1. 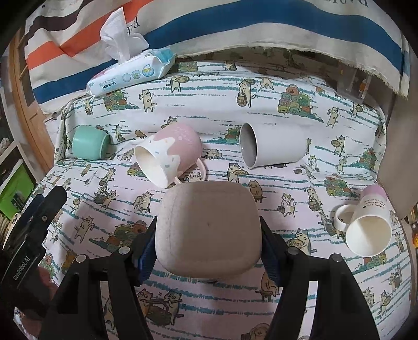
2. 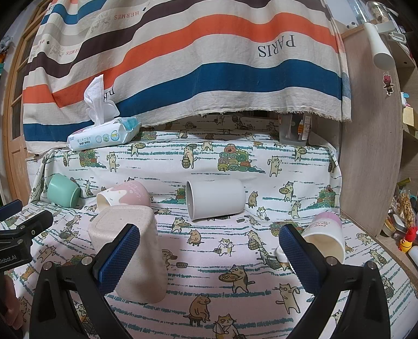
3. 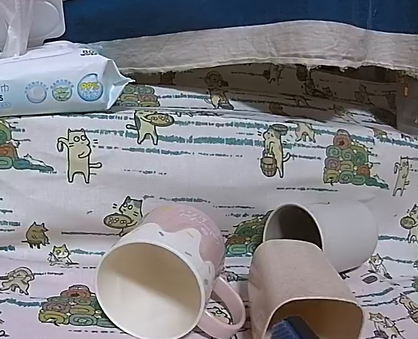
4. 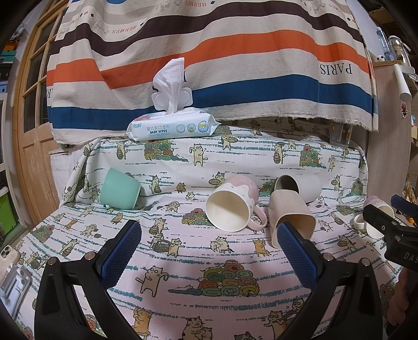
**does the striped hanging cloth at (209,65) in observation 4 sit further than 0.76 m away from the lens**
no

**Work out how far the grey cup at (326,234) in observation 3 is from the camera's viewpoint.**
about 0.341 m

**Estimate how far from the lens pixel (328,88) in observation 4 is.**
about 0.329 m

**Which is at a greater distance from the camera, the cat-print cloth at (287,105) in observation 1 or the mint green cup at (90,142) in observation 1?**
the mint green cup

